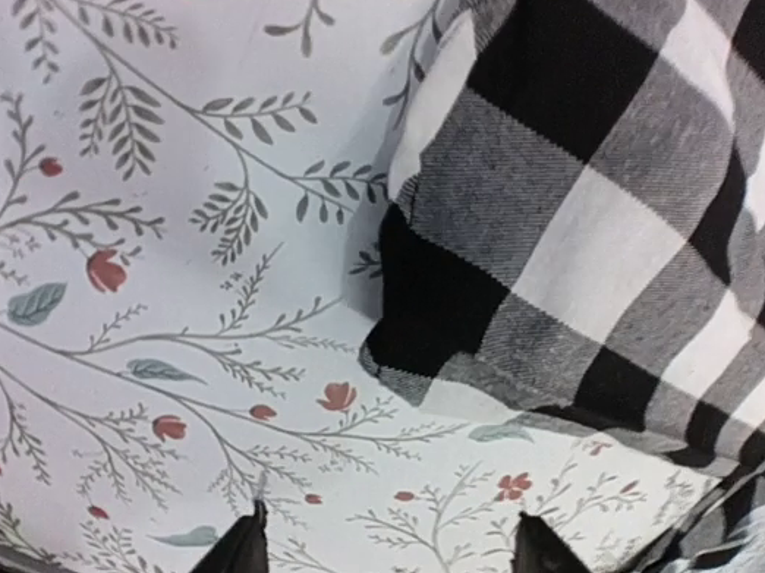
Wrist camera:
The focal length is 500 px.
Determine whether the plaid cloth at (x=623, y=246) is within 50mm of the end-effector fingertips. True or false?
False
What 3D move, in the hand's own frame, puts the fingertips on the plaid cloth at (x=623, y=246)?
Right by 63mm, up by 43mm, forward by 57mm
